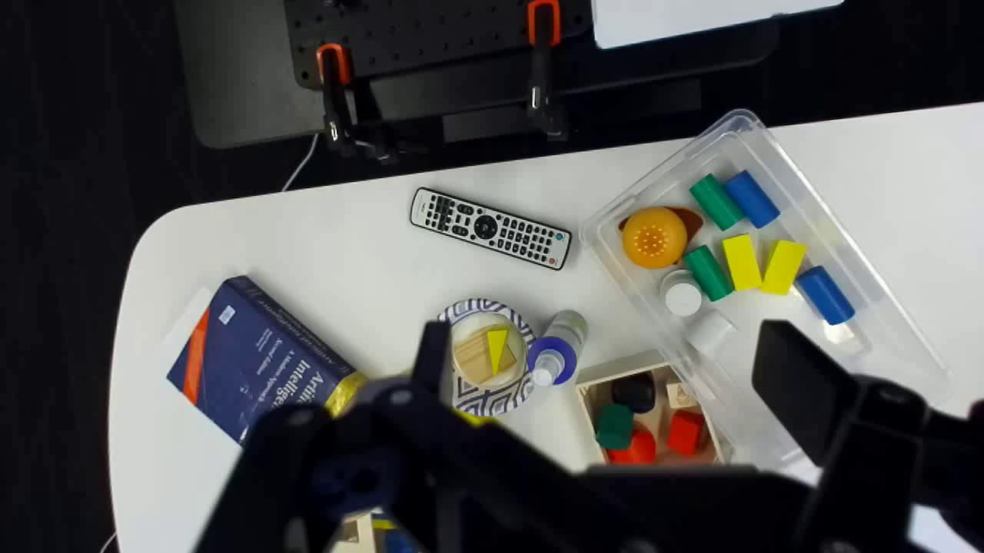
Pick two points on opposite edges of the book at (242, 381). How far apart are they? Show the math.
Physical size ≈ 19.1 cm
Opposite edges: (210, 420), (295, 319)
Size in the image = sqrt((295 - 210)^2 + (420 - 319)^2) = 132 px
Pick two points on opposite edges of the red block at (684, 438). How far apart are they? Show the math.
Physical size ≈ 5.2 cm
Opposite edges: (682, 455), (688, 411)
Size in the image = sqrt((688 - 682)^2 + (455 - 411)^2) = 44 px
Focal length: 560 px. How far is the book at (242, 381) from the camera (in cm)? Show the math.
Distance = focal length * physical size / size in the image = 560 * 19.1 / 132 = 81.0 cm
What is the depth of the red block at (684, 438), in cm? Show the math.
Distance = focal length * physical size / size in the image = 560 * 5.2 / 44 = 66.2 cm
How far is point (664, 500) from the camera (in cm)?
9.0
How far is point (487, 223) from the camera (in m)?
0.696
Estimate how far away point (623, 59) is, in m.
0.471
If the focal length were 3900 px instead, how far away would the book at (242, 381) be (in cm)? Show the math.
Distance = focal length * physical size / size in the image = 3900 * 19.1 / 132 = 564.3 cm
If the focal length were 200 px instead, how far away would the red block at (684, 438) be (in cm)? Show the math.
Distance = focal length * physical size / size in the image = 200 * 5.2 / 44 = 23.6 cm
